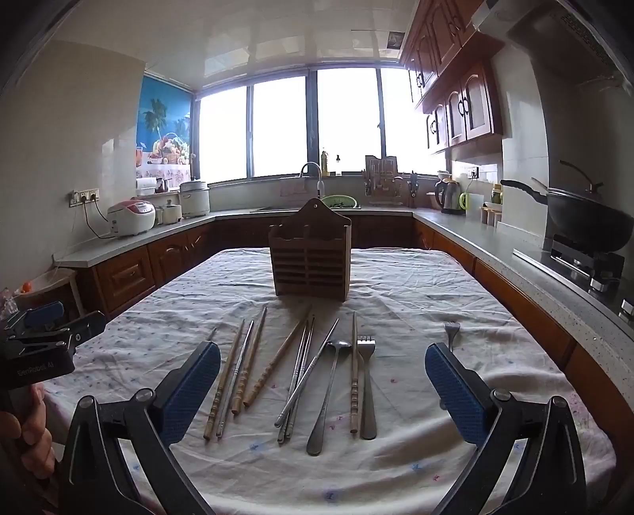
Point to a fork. <367, 380>
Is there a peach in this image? nope
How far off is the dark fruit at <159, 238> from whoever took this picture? dark fruit not found
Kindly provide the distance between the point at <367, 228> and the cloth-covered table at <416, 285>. 112.1 cm
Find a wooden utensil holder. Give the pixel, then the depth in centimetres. <310, 256>, 44.3 cm
